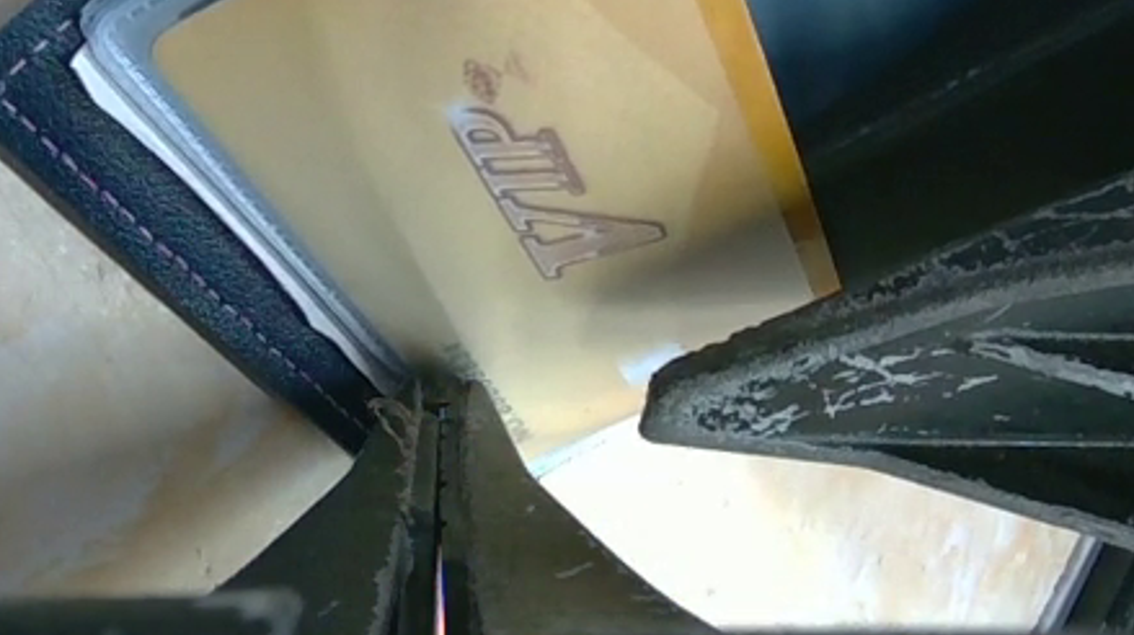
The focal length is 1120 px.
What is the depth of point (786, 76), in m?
0.136
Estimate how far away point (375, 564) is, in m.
0.085
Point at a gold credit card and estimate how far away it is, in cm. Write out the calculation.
Location: (479, 91)
Edge pixels: (318, 263), (756, 36)
Size in the image = sqrt((756 - 318)^2 + (263 - 36)^2) = 493 px
Physical size ≈ 5.4 cm
Distance from the camera = focal length * physical size / size in the image = 1120 * 5.4 / 493 = 12.3 cm
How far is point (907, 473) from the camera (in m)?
0.129
